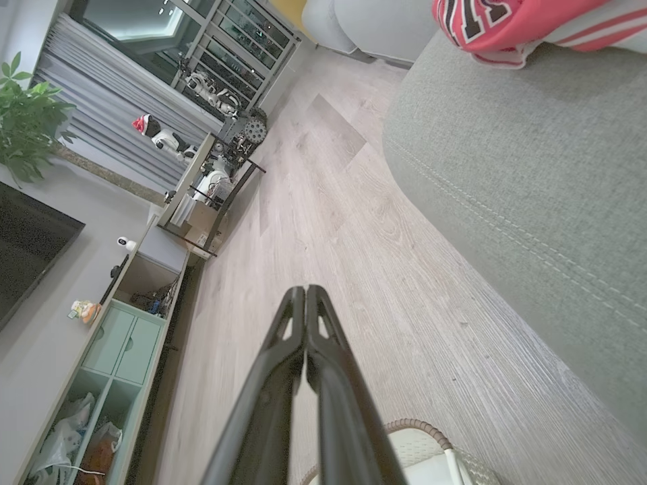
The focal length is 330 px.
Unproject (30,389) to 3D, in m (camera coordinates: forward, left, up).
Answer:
(1.536, 1.437, -0.722)

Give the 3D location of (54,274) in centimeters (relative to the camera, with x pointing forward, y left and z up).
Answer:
(202.6, 171.1, -20.5)

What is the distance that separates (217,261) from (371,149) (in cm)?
151.1

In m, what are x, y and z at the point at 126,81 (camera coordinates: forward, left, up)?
(3.248, 1.987, 1.631)

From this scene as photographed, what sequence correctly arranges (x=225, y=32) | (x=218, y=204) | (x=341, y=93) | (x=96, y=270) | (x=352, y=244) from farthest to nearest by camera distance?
1. (x=225, y=32)
2. (x=218, y=204)
3. (x=96, y=270)
4. (x=341, y=93)
5. (x=352, y=244)

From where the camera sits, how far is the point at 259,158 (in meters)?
2.884

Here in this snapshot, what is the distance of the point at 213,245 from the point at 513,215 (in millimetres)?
2481

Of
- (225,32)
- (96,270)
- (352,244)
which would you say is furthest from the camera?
(225,32)

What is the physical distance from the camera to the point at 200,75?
3.072 m

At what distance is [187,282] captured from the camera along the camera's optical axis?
9.056 ft

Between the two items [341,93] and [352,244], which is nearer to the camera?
[352,244]

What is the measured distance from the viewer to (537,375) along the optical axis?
19.40 inches

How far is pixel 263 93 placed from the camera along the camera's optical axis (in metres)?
3.614

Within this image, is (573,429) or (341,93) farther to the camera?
(341,93)

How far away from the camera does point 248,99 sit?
11.734 feet

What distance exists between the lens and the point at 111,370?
1534 millimetres

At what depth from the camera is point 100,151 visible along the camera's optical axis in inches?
127.52

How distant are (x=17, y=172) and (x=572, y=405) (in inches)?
130.69

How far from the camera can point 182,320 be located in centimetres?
231.1

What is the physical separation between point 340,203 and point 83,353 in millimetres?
1373

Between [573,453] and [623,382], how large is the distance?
0.348m

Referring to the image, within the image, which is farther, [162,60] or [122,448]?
[162,60]

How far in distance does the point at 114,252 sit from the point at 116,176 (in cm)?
69.7
